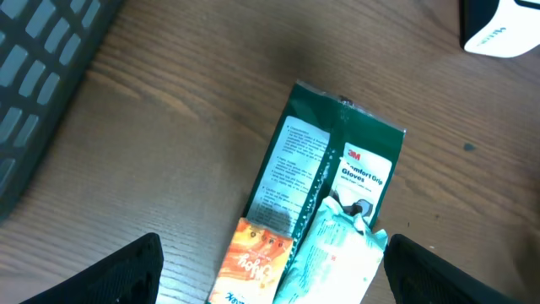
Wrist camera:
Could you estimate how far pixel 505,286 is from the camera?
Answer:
Its depth is about 32 cm.
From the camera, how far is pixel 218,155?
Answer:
28 cm.
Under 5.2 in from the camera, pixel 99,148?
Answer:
no
